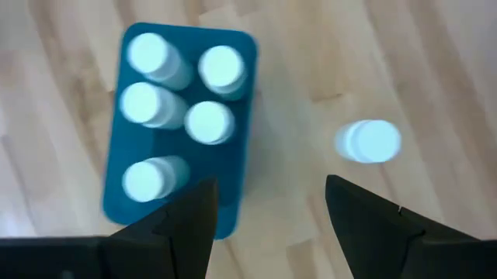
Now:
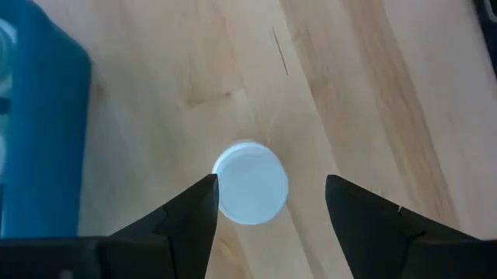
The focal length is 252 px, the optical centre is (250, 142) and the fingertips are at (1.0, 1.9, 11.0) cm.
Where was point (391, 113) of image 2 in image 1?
[458, 109]
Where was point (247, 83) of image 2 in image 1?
[353, 87]
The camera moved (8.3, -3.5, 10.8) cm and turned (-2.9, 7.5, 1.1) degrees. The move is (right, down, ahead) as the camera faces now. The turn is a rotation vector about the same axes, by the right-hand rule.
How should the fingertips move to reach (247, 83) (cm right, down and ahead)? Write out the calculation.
Match in image 1: (353, 87)
Lens distortion: small
Corrected for the turn = (353, 87) rotated by (2.9, -7.5, -1.1) degrees = (316, 75)
Disparity in x = 316 - 247 = 69 px
Pixels from centre = 316 - 250 = 66 px
Depth = (focal length * move right - pixels from centre * move ahead) / disparity = (252 * 8.3 - 66 * 10.8) / 69 = (2091.6 - 712.8) / 69 = 1378.8 / 69 = 20.0 cm
Right of the camera = (x - centre x) * depth / focal length = (247 - 250) * 20.0 / 252 = -0.2 cm
Down from the camera = (y - centre y) * depth / focal length = (83 - 142) * 20.0 / 252 = -4.7 cm
From the fingertips = (right, down, depth) - fingertips = (-0.2, -4.7, 20.0) - (1.0, 1.9, 11.0) = (-1.2, -6.6, 9.0) cm
Between the fingers? no
